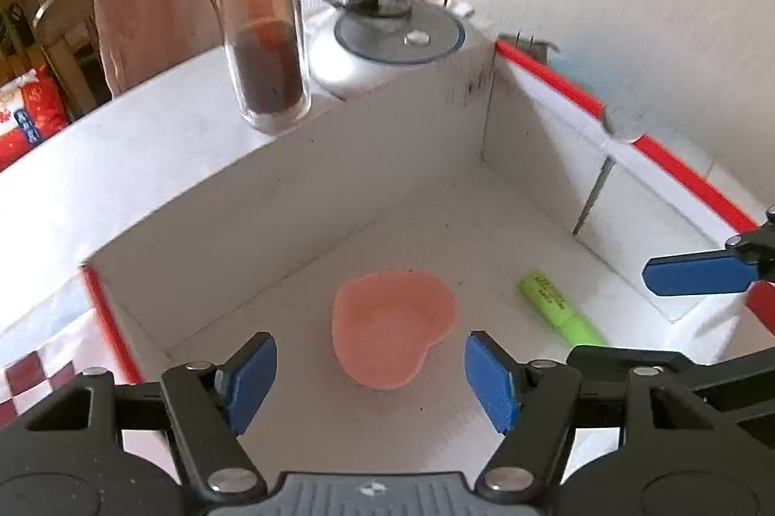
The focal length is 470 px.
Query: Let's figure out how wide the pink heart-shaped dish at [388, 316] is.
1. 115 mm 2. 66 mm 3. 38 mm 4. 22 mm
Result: 2
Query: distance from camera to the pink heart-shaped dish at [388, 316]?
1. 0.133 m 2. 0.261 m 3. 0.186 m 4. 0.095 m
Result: 2
